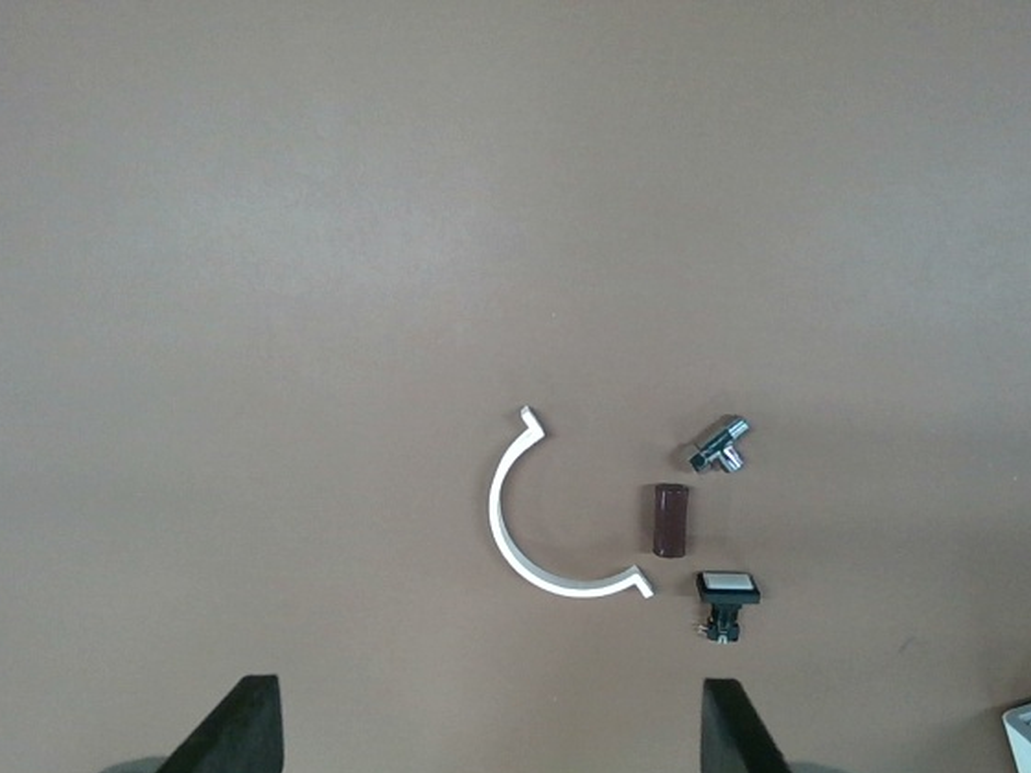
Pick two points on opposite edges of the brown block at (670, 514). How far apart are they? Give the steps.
Real span ≈ 6.5 cm
Opposite edges: (669, 558), (672, 485)
Span in the image = √((672 - 669)² + (558 - 485)²) = 73 px
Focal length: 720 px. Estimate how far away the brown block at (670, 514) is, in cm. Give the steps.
Distance from the camera = focal length · real span / span in the image = 720 · 6.5 / 73 = 64.1 cm
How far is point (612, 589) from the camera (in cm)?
64.2
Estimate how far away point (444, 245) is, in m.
0.61
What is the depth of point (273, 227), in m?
0.61
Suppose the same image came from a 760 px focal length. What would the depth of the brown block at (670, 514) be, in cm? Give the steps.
Distance from the camera = focal length · real span / span in the image = 760 · 6.5 / 73 = 67.7 cm
